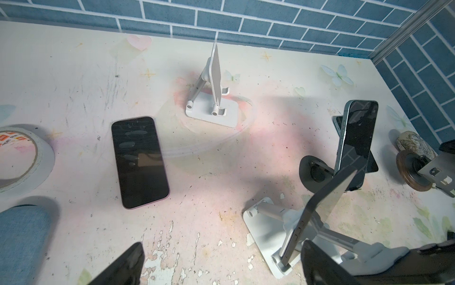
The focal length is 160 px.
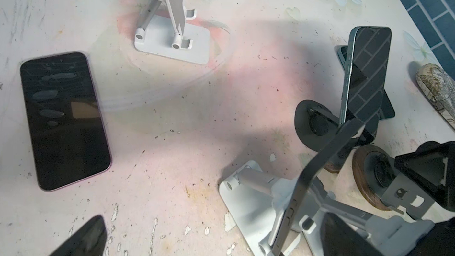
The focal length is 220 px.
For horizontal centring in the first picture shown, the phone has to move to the right.
